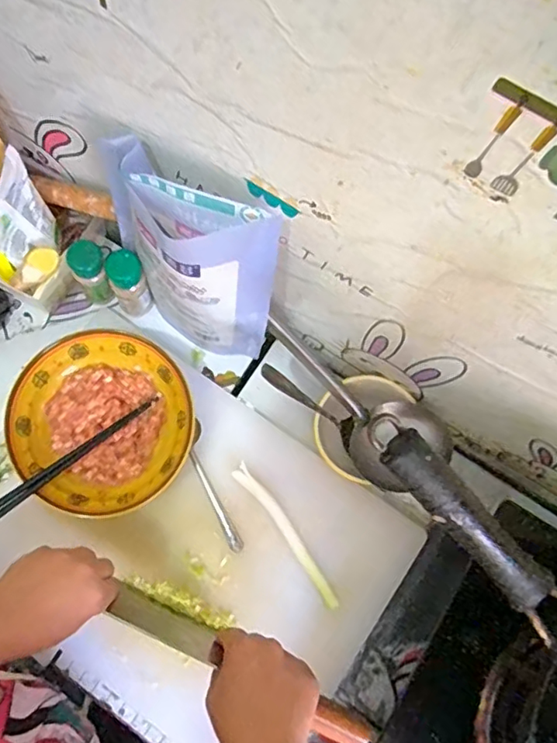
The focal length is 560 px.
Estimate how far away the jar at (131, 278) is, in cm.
61.5
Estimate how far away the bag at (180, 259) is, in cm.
53.7
